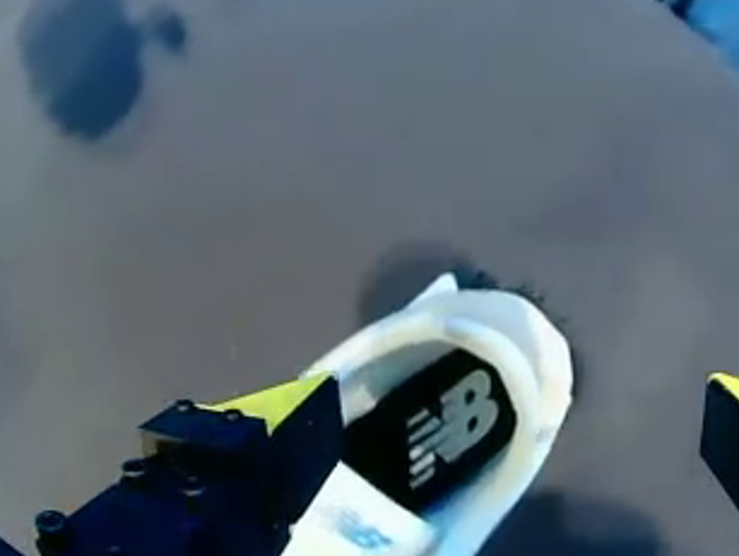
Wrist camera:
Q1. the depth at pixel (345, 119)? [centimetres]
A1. roughly 30 cm

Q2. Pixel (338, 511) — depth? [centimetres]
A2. roughly 17 cm

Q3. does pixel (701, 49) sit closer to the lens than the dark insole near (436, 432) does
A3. no

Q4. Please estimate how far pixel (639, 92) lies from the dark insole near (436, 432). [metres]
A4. roughly 0.23 m

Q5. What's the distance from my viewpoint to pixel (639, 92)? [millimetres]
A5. roughly 268 mm

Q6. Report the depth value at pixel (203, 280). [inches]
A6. roughly 12 in

